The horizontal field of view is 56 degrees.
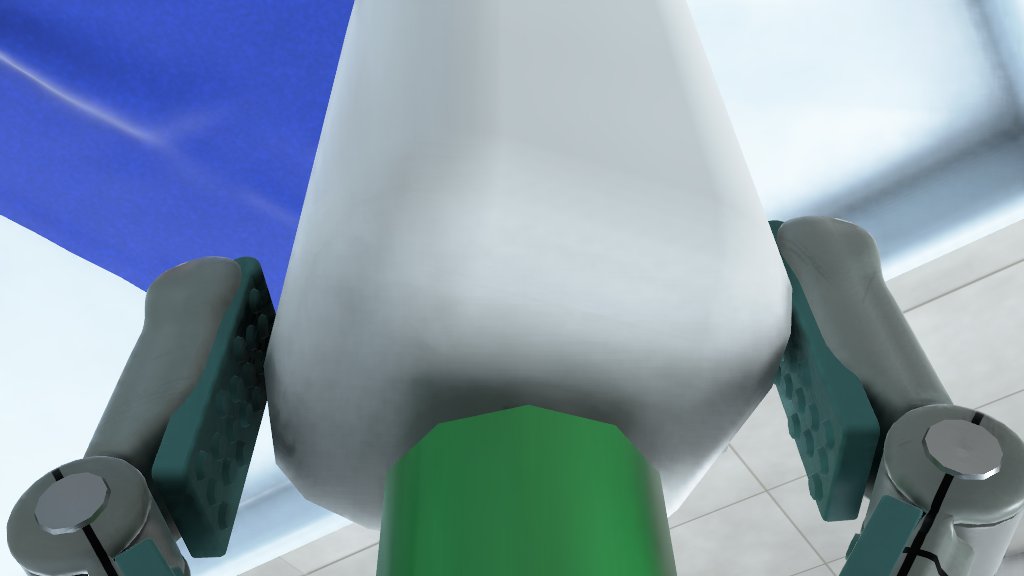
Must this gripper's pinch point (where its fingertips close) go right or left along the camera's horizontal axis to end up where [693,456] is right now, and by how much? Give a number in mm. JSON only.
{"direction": "right", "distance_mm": 20}

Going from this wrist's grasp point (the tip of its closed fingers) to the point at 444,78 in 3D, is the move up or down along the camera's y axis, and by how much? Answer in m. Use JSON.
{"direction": "up", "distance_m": 0.024}

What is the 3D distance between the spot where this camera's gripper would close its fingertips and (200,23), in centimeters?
35.6

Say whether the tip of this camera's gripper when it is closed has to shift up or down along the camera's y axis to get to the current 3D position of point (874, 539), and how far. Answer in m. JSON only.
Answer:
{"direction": "down", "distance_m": 0.020}

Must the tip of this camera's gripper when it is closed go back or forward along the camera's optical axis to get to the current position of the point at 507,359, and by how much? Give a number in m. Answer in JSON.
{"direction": "back", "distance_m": 0.029}

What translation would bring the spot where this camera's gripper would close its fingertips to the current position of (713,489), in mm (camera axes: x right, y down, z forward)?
(384, 383, 1716)

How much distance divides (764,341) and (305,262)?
4.7cm

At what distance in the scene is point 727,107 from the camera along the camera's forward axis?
461 mm

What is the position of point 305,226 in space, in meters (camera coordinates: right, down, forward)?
(-0.021, -0.006, 0.099)

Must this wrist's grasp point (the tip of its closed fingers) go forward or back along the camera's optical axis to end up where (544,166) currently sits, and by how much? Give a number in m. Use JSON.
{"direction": "back", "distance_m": 0.027}

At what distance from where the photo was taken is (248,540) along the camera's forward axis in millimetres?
620

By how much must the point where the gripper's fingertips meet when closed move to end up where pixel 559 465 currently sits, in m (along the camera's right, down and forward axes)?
(0.004, 0.014, -0.037)

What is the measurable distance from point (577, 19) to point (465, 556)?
0.071m

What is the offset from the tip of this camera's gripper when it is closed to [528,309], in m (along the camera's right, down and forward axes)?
(0.002, 0.000, -0.031)

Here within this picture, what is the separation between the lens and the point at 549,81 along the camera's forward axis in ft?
0.345

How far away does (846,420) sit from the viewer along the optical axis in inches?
3.63

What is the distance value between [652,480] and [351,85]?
0.056 meters

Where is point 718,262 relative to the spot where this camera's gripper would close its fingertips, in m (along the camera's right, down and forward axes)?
(0.020, -0.004, -0.026)

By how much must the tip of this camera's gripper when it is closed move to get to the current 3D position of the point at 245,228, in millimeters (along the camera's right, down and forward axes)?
(-138, -33, 380)

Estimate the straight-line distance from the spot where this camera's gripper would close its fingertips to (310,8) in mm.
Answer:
339
